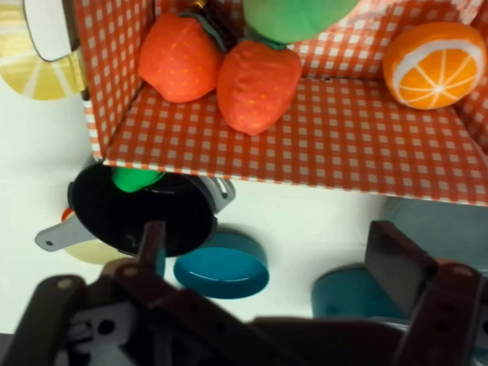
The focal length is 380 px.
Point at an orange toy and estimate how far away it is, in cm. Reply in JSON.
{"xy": [436, 66], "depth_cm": 22.8}
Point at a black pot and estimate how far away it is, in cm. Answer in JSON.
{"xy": [139, 215], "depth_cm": 33.9}
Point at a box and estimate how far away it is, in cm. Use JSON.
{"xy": [323, 138], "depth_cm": 25.3}
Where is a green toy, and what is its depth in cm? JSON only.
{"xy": [293, 15], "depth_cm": 19.9}
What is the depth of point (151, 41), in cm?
24.0
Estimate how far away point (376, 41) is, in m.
0.263
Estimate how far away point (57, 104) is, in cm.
33.7
